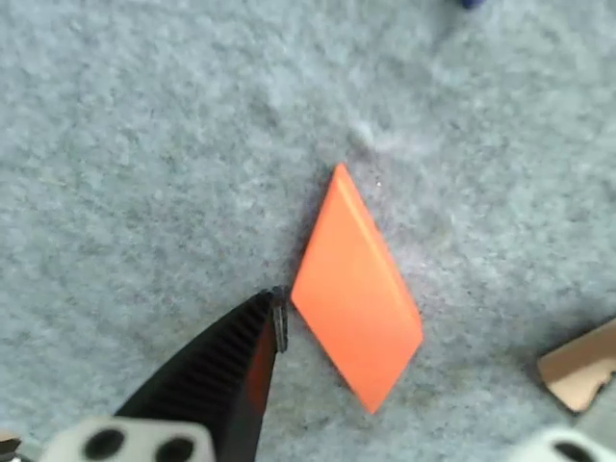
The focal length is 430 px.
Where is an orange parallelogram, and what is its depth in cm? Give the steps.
Location: (356, 294)
Endpoints: (302, 316), (397, 266)
Size in the image = sqrt((397 - 302)^2 + (316 - 266)^2) = 107 px
True size: about 2.6 cm
Depth = focal length * true size / size in the image = 430 * 2.6 / 107 = 10.4 cm
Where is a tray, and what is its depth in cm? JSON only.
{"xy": [579, 366], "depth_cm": 10.8}
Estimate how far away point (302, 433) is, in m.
0.15
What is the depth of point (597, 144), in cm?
8.9
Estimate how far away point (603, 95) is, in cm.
8.4
